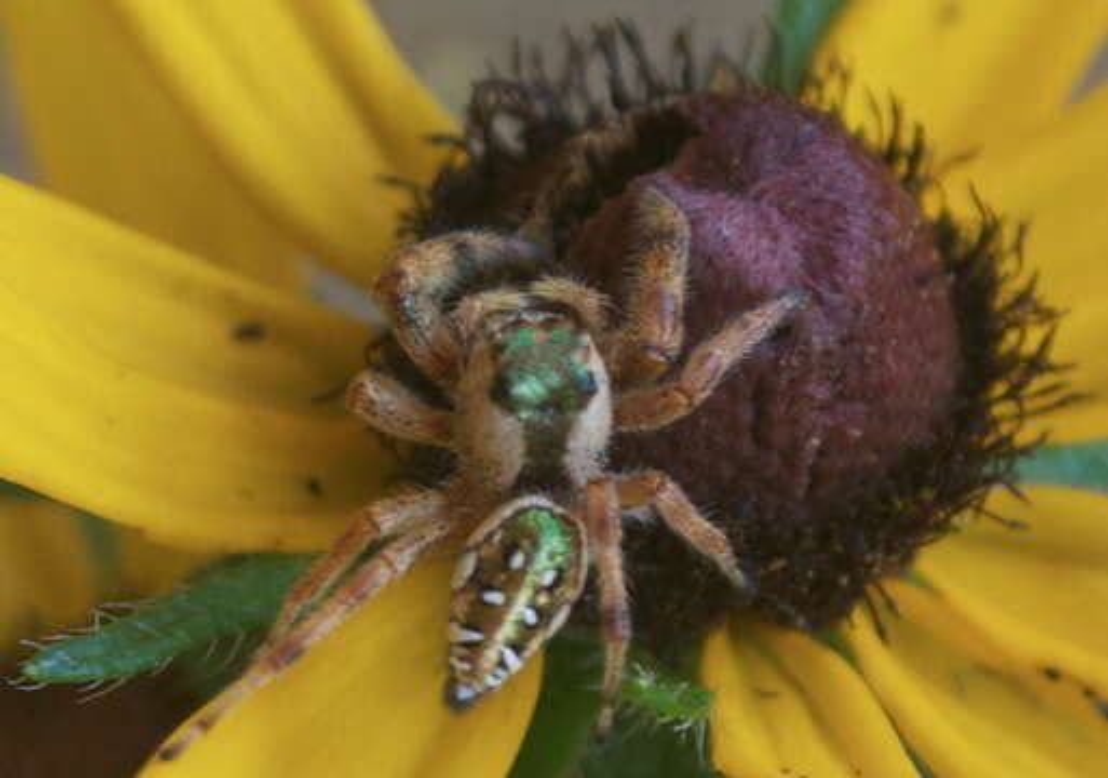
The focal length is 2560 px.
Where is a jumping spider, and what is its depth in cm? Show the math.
Location: (519, 452)
Opposite edges: (173, 755), (683, 219)
Span in the image = √((683 − 173)² + (755 − 219)²) = 740 px
Physical span ≈ 1.7 cm
Distance = focal length × physical span / span in the image = 2560 × 1.7 / 740 = 5.9 cm
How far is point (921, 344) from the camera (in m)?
0.062
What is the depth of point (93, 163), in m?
0.080
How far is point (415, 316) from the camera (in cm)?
6.2
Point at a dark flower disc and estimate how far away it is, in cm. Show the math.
Location: (830, 374)
Opposite edges: (571, 44), (947, 530)
Span in the image = √((947 − 571)² + (530 − 44)²) = 614 px
Physical span ≈ 1.5 cm
Distance = focal length × physical span / span in the image = 2560 × 1.5 / 614 = 6.3 cm
